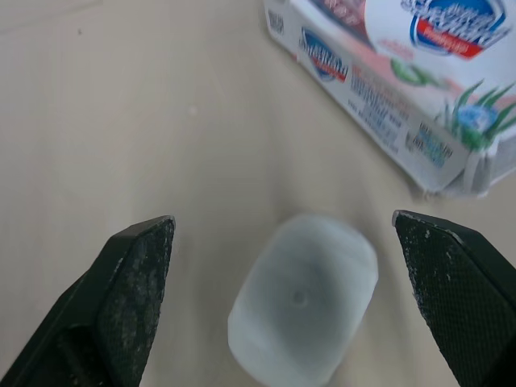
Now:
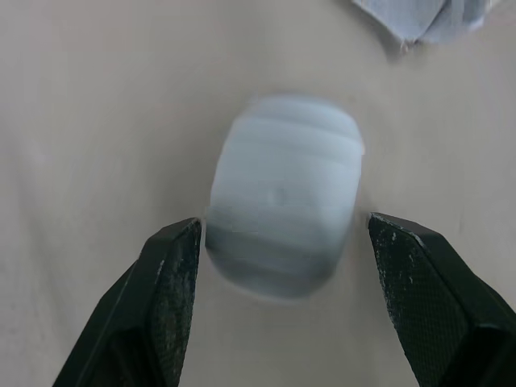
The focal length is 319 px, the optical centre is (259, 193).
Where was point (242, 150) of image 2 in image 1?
[276, 258]
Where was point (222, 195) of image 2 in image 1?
[254, 293]
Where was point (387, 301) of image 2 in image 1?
on the gripper
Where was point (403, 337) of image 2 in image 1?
on the gripper
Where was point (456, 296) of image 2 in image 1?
on the gripper
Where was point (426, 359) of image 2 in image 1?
on the gripper
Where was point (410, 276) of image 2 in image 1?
on the gripper
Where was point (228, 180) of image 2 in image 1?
[261, 281]
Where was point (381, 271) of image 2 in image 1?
on the gripper
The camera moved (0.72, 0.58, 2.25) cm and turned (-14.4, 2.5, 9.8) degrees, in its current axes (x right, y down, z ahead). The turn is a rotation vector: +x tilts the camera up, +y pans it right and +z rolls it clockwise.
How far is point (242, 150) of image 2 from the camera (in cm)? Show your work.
Same point in image 1: (276, 258)
Lens distortion: small
Without the rotation = (276, 258) rotated by (14.4, -2.5, -9.8) degrees = (266, 175)
Shift in y = 175 - 150 = 25 px
Pixels from centre = 175 - 193 = -18 px
Depth = (focal length * move down - pixels from centre * move ahead) / shift = (319 * 0.58 - (-18) * 2.25) / 25 = (185.02 - (-40.5)) / 25 = 225.52 / 25 = 9.0 cm
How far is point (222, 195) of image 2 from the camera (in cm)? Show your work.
Same point in image 1: (254, 293)
Lens distortion: small
Without the rotation = (254, 293) rotated by (14.4, -2.5, -9.8) degrees = (250, 211)
Shift in x = 250 - 222 = 28 px
Pixels from centre = 250 - 259 = -9 px
Depth = (focal length * move right - pixels from centre * move ahead) / shift = (319 * 0.72 - (-9) * 2.25) / 28 = (229.68 - (-20.25)) / 28 = 249.93 / 28 = 8.9 cm
